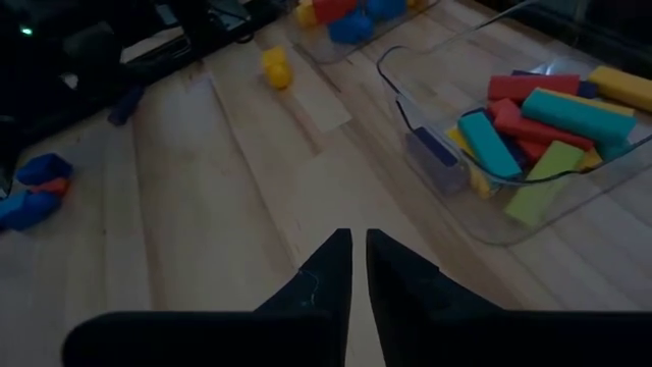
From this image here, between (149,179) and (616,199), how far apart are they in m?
0.488

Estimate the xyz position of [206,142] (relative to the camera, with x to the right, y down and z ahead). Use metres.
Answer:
(-0.164, -0.058, 0.436)

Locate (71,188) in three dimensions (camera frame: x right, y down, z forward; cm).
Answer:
(-35.6, 0.3, 45.1)

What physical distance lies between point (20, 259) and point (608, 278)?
1.949ft

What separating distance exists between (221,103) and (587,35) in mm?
456

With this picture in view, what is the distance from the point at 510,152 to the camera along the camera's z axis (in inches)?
11.44

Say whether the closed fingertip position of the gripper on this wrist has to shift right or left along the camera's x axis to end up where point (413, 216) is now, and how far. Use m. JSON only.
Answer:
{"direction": "right", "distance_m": 0.064}

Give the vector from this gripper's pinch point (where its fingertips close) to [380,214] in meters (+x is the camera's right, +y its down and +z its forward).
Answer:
(0.036, 0.008, 0.201)

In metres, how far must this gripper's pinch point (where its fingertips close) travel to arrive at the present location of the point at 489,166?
0.206

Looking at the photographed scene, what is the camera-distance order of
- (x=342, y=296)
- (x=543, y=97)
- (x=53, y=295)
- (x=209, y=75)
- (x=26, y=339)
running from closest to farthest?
(x=342, y=296) < (x=543, y=97) < (x=26, y=339) < (x=53, y=295) < (x=209, y=75)

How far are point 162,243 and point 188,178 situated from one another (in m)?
0.086

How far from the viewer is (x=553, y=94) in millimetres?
281

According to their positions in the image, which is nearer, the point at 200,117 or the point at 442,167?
the point at 442,167

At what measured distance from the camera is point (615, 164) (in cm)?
27.9

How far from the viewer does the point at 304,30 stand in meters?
0.486

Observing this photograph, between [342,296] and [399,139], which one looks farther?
[399,139]

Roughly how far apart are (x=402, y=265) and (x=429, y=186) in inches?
9.88

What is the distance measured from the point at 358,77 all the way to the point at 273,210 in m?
0.213

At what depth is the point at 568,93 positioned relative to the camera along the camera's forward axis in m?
0.303

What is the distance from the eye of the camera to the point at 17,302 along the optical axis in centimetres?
35.6

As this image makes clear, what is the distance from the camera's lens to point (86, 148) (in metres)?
0.499

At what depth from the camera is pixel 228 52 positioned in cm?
56.2

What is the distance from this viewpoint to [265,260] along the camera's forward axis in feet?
1.025

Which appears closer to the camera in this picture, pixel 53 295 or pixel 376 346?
pixel 376 346

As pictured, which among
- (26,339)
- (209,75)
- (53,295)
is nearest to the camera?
(26,339)

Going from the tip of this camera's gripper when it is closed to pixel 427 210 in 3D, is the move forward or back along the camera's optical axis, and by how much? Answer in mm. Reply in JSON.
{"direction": "forward", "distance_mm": 191}

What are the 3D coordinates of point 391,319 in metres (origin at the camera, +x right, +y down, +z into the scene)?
(0.014, 0.030, 0.074)
